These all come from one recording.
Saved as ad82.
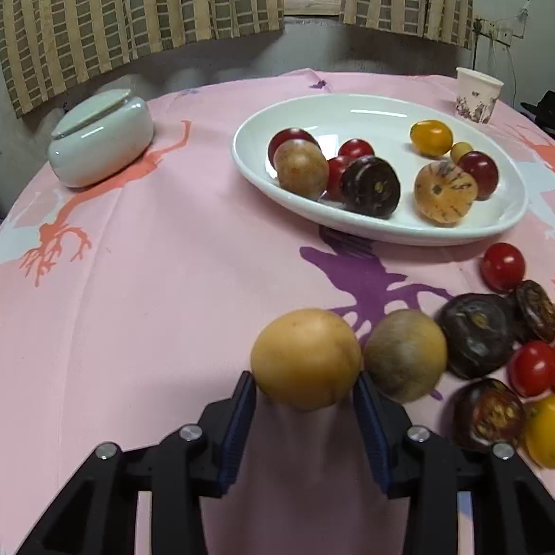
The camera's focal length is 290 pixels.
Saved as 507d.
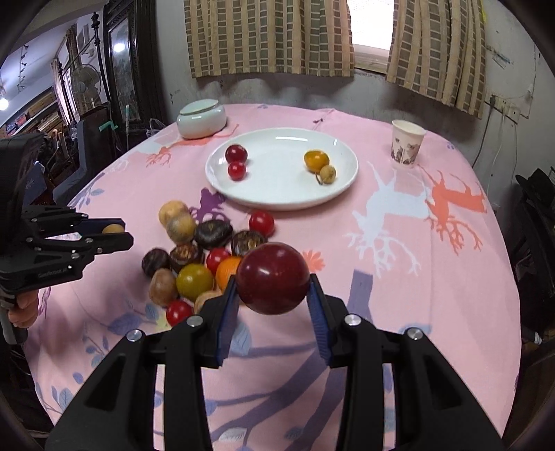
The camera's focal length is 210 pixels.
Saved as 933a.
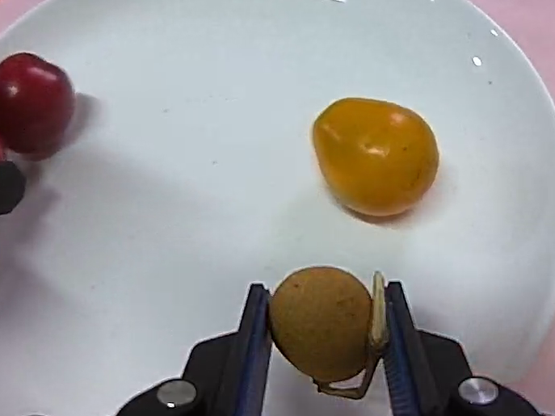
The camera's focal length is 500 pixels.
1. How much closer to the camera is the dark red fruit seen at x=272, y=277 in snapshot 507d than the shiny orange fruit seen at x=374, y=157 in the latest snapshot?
5.8 centimeters
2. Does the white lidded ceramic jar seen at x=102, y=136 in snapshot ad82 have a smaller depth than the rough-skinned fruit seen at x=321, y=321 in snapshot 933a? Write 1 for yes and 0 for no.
0
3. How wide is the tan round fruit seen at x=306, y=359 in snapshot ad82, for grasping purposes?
4.3 centimeters
